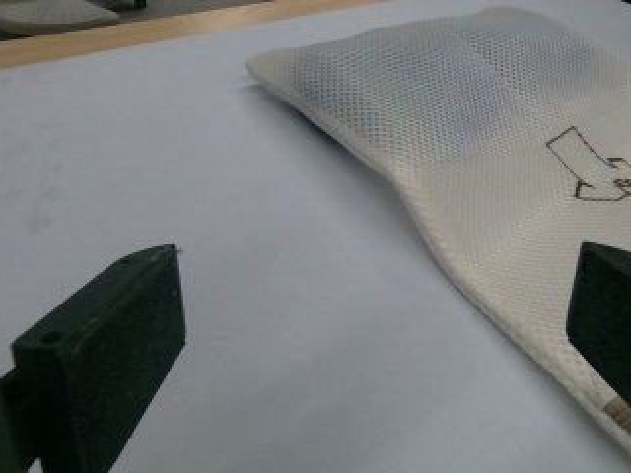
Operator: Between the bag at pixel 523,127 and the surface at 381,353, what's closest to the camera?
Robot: The surface at 381,353.
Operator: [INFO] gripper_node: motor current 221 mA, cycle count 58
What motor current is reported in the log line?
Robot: The reported motor current is 221 mA.
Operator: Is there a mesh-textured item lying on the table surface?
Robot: Yes, there is.
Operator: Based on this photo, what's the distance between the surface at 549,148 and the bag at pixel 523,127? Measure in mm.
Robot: 22 millimeters.
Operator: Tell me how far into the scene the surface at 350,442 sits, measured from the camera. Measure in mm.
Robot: 154 millimeters.
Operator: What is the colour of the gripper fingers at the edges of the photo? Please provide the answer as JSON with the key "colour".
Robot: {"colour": "black"}
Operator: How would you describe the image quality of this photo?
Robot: The image is somewhat soft and grainy, although the main items remain clearly discernible.
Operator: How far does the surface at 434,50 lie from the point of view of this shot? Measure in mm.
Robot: 279 millimeters.
